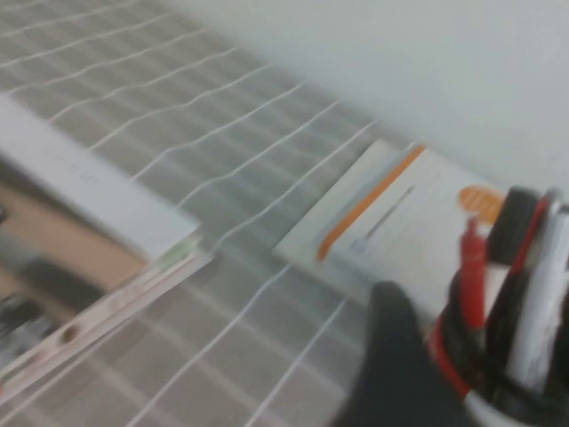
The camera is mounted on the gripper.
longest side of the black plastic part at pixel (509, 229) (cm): 4.1
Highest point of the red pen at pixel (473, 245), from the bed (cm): 12.4
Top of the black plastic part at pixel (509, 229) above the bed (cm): 13.8
